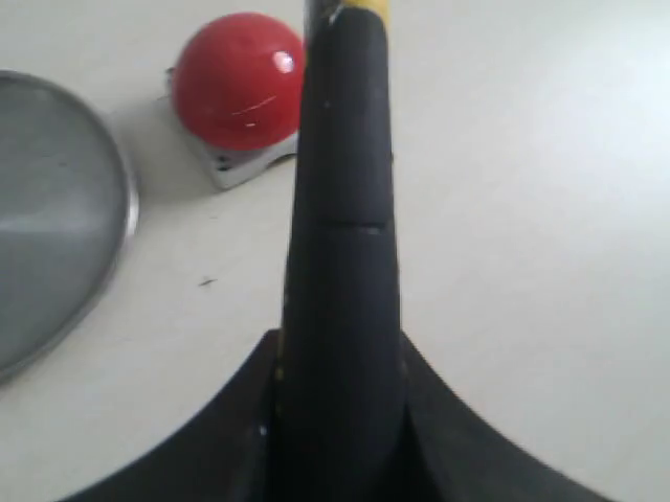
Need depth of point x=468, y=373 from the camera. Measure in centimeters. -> 31.7 centimeters
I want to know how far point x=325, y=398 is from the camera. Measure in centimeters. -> 7.5 centimeters
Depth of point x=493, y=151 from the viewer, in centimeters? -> 37.4 centimeters
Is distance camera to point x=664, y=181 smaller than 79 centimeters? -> yes
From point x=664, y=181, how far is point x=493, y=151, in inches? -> 5.0 inches
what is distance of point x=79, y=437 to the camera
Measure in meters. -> 0.282 meters
